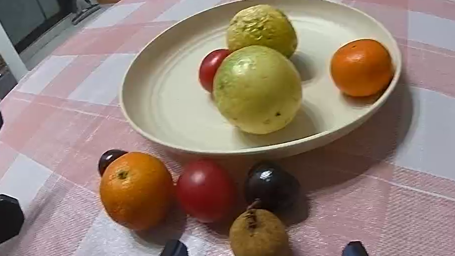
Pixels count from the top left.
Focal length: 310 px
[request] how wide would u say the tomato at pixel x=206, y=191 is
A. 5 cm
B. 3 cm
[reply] B
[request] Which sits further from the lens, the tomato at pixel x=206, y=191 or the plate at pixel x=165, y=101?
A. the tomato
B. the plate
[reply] B
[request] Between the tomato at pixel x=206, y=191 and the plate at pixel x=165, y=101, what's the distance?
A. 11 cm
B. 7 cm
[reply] A
